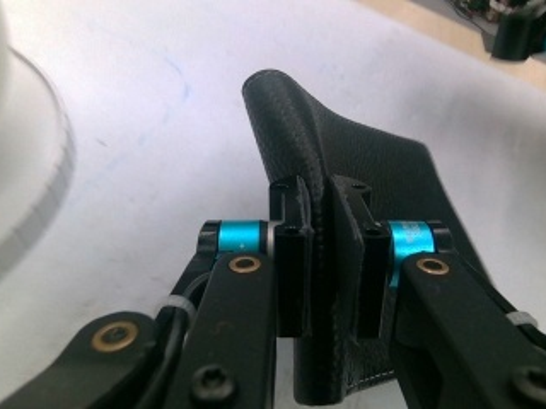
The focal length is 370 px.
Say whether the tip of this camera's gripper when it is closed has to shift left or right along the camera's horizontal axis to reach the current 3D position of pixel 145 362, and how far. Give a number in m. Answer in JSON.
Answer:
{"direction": "left", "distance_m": 0.031}

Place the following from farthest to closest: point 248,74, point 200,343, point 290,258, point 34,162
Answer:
1. point 248,74
2. point 34,162
3. point 290,258
4. point 200,343

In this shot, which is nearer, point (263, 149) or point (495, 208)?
point (263, 149)

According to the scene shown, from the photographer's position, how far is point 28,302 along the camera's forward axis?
0.129 meters

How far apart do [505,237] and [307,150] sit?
0.476ft

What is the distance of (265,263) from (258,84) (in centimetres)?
7.9

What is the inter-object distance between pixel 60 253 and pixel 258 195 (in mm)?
85

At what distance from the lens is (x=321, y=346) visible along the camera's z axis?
0.095 meters

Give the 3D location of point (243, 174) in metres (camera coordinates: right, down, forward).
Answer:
(-0.015, -0.015, 0.183)

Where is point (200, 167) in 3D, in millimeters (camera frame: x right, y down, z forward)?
(-35, -18, 180)

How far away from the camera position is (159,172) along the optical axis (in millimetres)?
173

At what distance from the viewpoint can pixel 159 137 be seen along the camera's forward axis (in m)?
0.186

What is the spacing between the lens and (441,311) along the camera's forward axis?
6.0cm

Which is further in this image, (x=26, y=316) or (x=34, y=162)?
(x=34, y=162)

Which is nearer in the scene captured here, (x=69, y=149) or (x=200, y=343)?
(x=200, y=343)

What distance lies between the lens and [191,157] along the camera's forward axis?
0.183 meters

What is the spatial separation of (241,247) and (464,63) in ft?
1.004

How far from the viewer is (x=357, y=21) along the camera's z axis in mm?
309

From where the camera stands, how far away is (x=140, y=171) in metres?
0.171

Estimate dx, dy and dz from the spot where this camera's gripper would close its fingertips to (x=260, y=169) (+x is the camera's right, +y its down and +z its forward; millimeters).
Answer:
(-19, -25, 74)

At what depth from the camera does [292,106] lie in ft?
0.408

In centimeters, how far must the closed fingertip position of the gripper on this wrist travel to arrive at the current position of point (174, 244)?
6.7

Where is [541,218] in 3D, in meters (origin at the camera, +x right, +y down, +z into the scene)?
(0.158, 0.009, 0.212)

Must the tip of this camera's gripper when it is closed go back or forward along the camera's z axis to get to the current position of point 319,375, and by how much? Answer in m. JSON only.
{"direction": "back", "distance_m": 0.018}

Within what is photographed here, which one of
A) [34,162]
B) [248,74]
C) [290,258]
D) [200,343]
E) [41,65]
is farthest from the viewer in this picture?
[248,74]

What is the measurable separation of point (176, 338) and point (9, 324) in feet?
0.310

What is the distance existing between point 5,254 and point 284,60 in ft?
0.636
